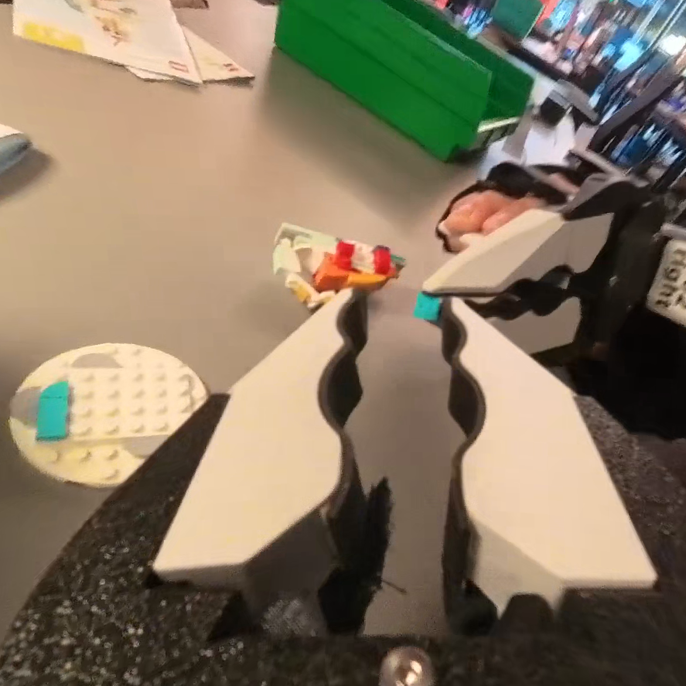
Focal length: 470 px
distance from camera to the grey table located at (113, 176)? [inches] ~11.7 inches
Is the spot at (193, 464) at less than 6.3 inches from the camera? yes
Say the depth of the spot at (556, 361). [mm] ~221 millimeters
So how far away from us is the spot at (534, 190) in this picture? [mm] ~206 millimeters
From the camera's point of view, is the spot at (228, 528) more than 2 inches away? yes
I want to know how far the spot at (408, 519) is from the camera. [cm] ~20.0 centimeters
